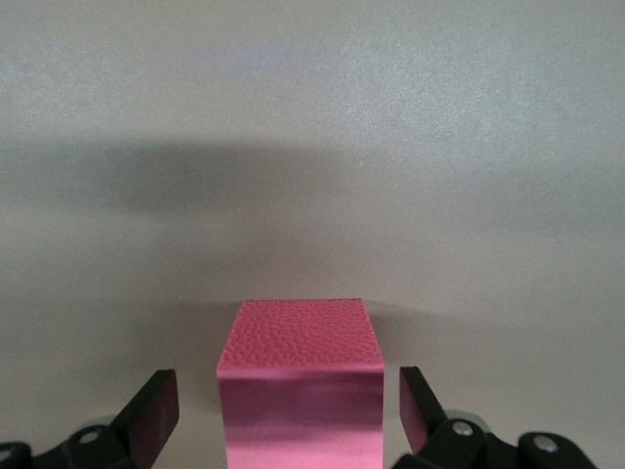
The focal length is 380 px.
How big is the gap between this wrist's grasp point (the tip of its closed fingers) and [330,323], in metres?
0.028

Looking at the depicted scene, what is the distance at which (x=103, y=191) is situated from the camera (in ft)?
0.578

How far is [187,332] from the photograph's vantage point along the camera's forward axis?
0.636 feet

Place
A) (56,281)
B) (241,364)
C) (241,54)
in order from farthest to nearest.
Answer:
1. (56,281)
2. (241,54)
3. (241,364)

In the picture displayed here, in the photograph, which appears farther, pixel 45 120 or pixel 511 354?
pixel 511 354

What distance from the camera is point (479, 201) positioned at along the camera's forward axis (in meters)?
0.177

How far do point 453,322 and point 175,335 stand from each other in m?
0.143

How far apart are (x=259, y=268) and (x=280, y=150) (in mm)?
57

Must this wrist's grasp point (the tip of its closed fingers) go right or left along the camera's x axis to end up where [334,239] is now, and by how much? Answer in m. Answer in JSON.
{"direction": "right", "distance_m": 0.020}

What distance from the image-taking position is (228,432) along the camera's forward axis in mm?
138

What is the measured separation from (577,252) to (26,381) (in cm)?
29.2

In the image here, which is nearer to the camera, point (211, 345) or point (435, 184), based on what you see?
point (435, 184)

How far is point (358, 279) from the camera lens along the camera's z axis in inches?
7.35

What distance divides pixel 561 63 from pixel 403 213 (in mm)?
92

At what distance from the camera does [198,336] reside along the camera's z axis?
194 mm

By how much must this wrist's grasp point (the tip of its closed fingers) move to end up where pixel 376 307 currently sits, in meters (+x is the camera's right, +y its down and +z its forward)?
(0.042, -0.024, 0.027)

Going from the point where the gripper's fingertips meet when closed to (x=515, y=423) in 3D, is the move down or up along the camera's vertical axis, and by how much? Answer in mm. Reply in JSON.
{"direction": "down", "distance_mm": 44}

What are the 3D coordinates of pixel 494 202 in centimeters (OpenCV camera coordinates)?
(8.5, -1.6, 17.7)

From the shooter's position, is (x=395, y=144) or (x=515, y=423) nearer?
(x=395, y=144)

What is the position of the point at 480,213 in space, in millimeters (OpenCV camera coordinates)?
(79, -11, 178)

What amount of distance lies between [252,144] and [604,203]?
167 millimetres

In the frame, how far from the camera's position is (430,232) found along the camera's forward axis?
0.592 ft

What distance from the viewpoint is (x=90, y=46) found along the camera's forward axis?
0.161 metres

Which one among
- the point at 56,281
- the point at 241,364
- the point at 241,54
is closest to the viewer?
the point at 241,364

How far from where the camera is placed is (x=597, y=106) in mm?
166

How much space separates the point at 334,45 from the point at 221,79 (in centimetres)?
5.1

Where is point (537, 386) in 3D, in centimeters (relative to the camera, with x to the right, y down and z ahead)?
(11.9, 8.1, 20.1)
